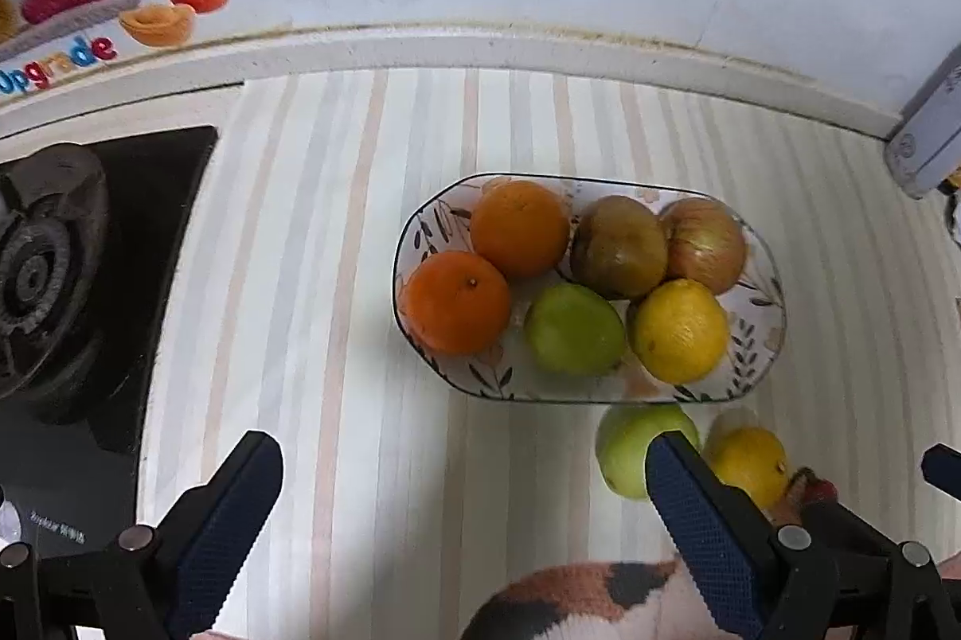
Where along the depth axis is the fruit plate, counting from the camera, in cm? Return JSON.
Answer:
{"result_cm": 30.0}
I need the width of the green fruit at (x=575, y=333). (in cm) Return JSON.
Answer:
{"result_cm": 5.9}
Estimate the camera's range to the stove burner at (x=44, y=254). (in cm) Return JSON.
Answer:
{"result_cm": 32.2}
